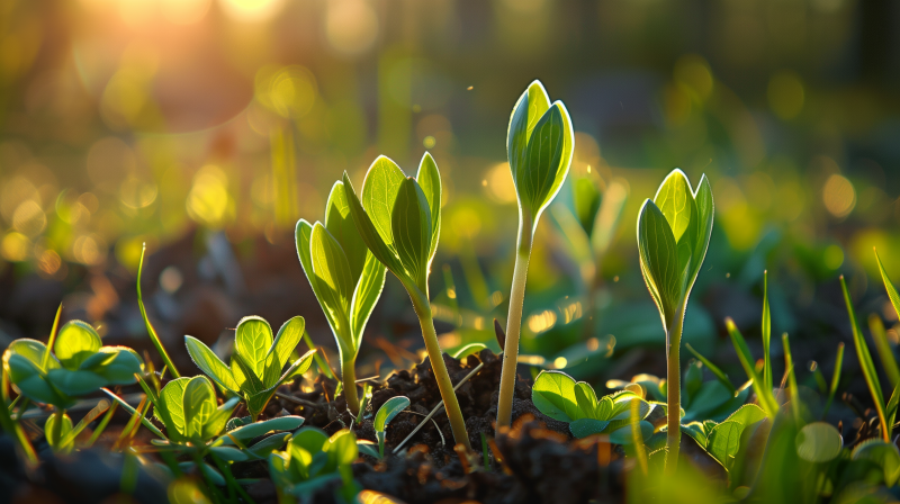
Compare the real-world size of the pale green stem at pixel column 513, row 327 and the green sprout at pixel column 534, row 192. Which is larger? The green sprout wins.
wondering how long the green foliage at pixel column 674, row 242 is Looks like 0.036 metres.
how wide would u say the green foliage at pixel column 674, row 242 is Probably around 0.016 metres.
Give your best guess for how wide the blade of grass at pixel column 866, row 363 is. About 0.003 metres, judging by the image.
Does a 0.05 metres opening suffice to grasp the leaf pair at pixel column 341, row 271 across its width? Yes or no? Yes
Work out how long the leaf pair at pixel column 341, row 271 is. It comes to about 0.043 metres.
I need the length of the blade of grass at pixel column 866, row 363. About 0.039 metres.
